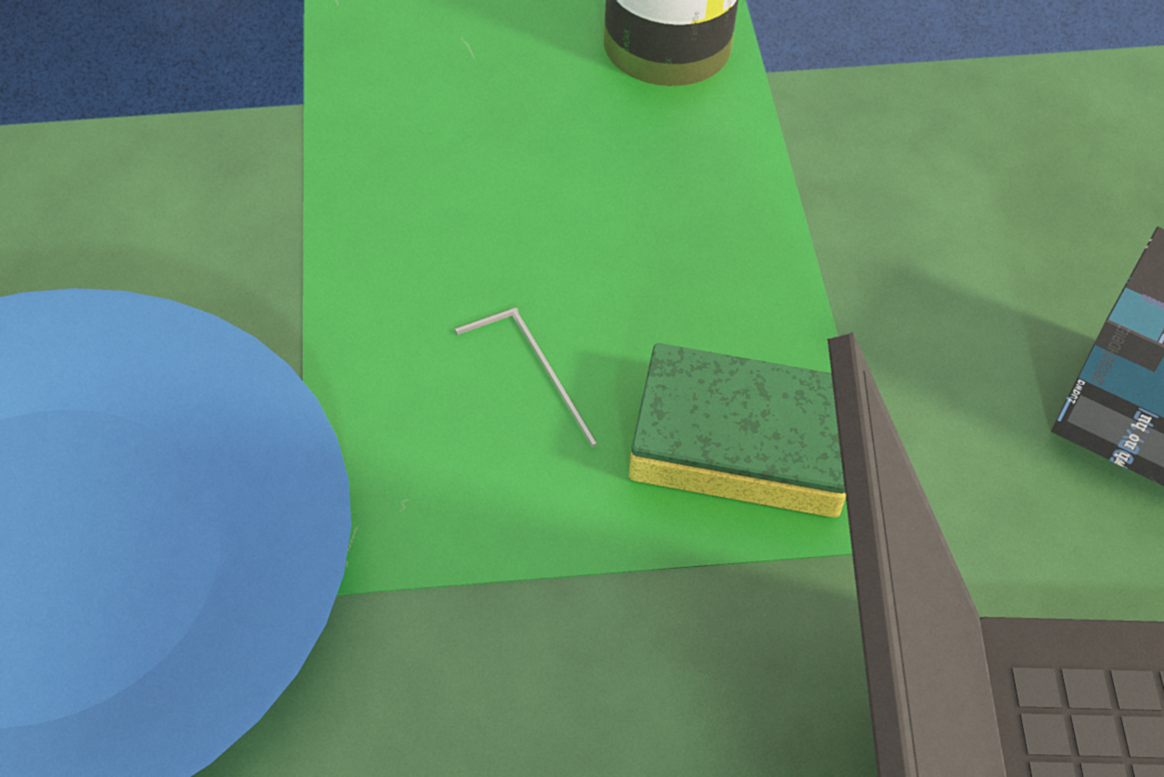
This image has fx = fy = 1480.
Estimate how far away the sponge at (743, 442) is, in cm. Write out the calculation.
Actual size ~ 6.2 cm
Edges: (733, 498), (758, 361)
Apparent size = sqrt((758 - 733)**2 + (498 - 361)**2) = 139 px
Depth = focal length * actual size / apparent size = 1480 * 6.2 / 139 = 66.0 cm
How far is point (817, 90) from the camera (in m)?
0.78
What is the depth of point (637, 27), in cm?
75.3
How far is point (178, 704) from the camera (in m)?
0.55
